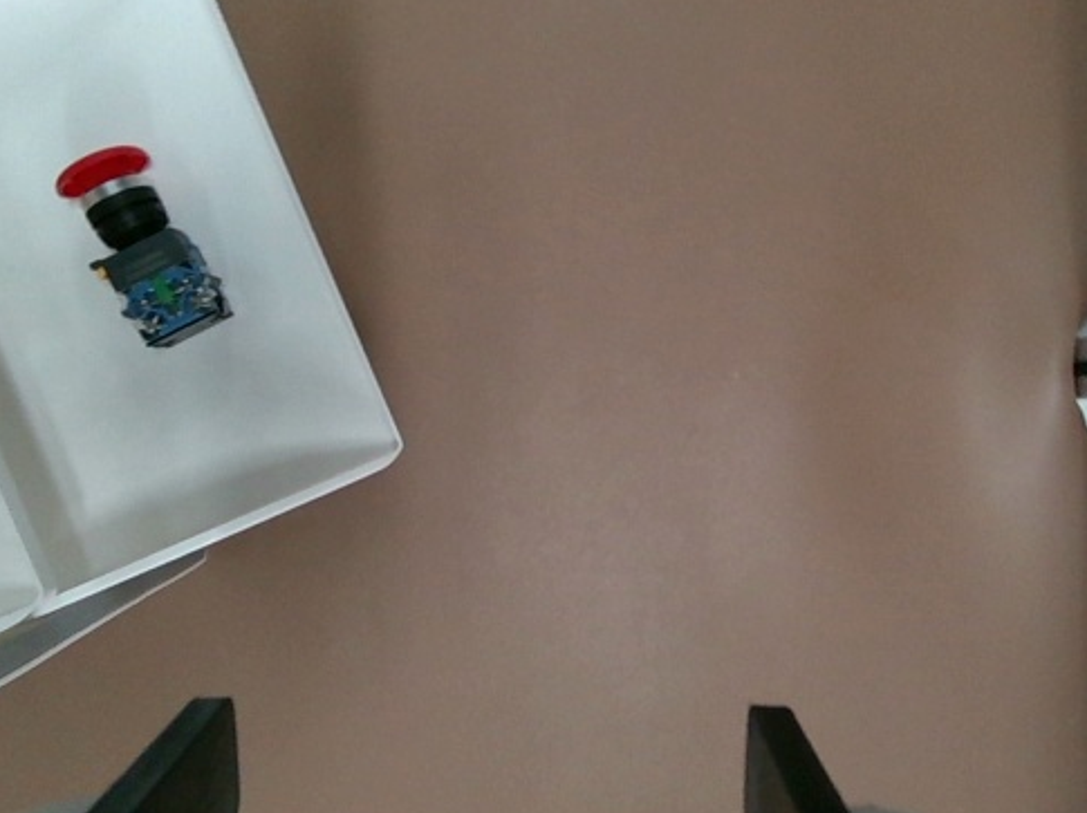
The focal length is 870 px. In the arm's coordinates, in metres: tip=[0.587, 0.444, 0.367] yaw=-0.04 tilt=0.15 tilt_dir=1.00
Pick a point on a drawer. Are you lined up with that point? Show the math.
Drawer: at (319, 298)
Going straight down, the gripper lands at: (487, 518)
Offset right in the picture ≈ -0.074 m
Offset up in the picture ≈ 0.113 m
Picture right, in the arm's axes = (cos(yaw), sin(yaw)) = (cos(-0.04), sin(-0.04)) = (0.999, -0.040)
Picture up, in the arm's axes = (-sin(yaw), cos(yaw)) = (0.040, 0.999)
Move = offset right × picture right + offset up × picture up = -0.074 × (0.999, -0.040) + 0.113 × (0.040, 0.999) = (-0.069, 0.116) m
New position = tip + move = (0.587, 0.444) + (-0.069, 0.116) = (0.518, 0.560) m
Length of the move = √((-0.069)² + 0.116²) = 0.135 m
Lined up (within 0.02 m)? 0.135 ≥ 0.02, so no
